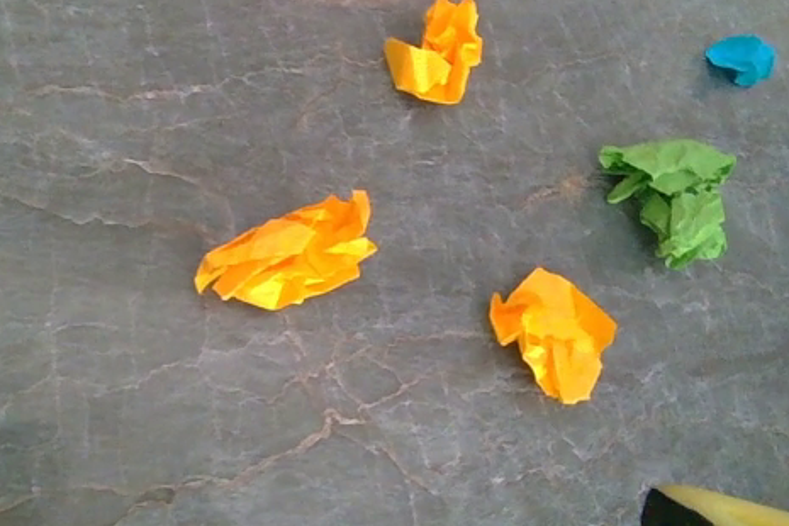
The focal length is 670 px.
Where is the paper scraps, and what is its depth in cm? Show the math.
Location: (285, 251)
Edges: (211, 291), (367, 229)
Size in pixels = sqrt((367 - 211)^2 + (291 - 229)^2) = 168 px
Real size ≈ 5.1 cm
Depth = focal length * real size / size in pixels = 670 * 5.1 / 168 = 20.3 cm
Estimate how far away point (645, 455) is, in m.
0.261
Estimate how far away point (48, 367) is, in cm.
18.5
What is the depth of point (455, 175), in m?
0.259
